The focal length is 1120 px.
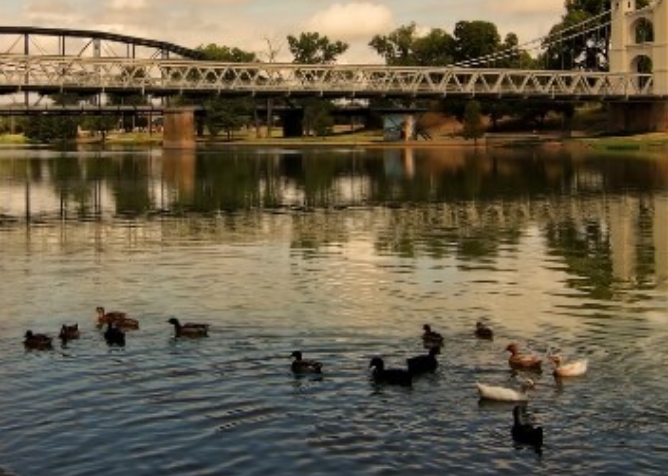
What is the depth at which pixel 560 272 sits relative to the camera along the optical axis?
33.2 meters

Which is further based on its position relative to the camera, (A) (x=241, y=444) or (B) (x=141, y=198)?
(B) (x=141, y=198)

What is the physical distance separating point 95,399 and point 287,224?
30.3 m

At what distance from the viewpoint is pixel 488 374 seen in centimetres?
1984

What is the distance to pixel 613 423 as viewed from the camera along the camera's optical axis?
1688cm

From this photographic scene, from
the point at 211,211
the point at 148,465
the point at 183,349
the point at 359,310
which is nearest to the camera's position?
the point at 148,465

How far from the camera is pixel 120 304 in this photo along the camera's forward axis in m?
27.7

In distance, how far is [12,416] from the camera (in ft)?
55.7

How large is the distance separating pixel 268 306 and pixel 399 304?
316 cm

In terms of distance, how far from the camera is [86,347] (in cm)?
2215

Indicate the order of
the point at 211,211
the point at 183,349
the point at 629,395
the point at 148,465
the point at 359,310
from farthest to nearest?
1. the point at 211,211
2. the point at 359,310
3. the point at 183,349
4. the point at 629,395
5. the point at 148,465

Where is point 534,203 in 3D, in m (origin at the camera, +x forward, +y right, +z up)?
(57.40, 9.95, 1.79)

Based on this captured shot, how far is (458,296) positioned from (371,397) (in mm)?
10698

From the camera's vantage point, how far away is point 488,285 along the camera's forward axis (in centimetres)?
3053

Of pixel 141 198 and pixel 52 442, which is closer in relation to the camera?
pixel 52 442

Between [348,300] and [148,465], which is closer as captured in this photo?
[148,465]

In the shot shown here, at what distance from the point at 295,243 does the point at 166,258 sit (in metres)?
5.86

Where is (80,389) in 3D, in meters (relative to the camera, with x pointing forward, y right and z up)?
(18.75, -4.24, -2.53)

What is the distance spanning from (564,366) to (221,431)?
624 centimetres

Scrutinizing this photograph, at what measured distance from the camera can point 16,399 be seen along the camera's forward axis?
709 inches

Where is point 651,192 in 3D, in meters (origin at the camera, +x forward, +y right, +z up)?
(64.08, 17.51, 2.64)

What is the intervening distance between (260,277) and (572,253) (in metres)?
11.3

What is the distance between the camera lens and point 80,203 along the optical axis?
61.8 m
